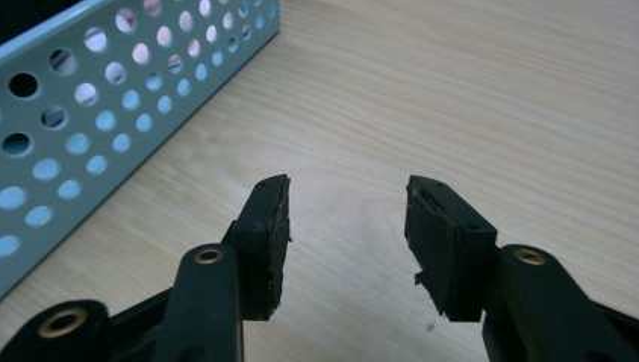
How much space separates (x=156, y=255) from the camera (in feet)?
0.496

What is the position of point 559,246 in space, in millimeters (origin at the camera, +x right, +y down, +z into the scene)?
(116, 32, 158)

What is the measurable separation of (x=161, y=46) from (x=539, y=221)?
0.204m

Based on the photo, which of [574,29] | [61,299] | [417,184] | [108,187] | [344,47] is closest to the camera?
[417,184]

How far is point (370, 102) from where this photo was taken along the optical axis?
210mm

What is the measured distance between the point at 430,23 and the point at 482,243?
0.242m

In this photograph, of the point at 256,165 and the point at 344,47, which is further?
the point at 344,47

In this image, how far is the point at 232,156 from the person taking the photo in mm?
183

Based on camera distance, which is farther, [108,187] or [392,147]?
[392,147]

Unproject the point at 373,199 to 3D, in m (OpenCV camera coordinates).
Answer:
(0.028, 0.009, 0.171)

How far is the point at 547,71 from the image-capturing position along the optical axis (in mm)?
231

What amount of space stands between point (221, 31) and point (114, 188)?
104 millimetres

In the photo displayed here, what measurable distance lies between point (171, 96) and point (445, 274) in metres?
0.160

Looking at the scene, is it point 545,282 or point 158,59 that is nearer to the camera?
point 545,282

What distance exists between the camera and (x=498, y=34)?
255mm

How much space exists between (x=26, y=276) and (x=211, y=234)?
80mm

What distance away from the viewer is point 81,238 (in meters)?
0.154

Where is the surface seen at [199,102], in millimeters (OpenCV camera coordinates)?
(-72, -47, 197)

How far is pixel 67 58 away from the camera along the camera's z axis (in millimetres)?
118

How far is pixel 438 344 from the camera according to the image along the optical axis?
0.438 feet

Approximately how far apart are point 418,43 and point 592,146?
13.1cm

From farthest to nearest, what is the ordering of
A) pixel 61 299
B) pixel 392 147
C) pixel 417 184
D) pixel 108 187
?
1. pixel 392 147
2. pixel 108 187
3. pixel 61 299
4. pixel 417 184

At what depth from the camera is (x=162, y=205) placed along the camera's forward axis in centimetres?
16.5
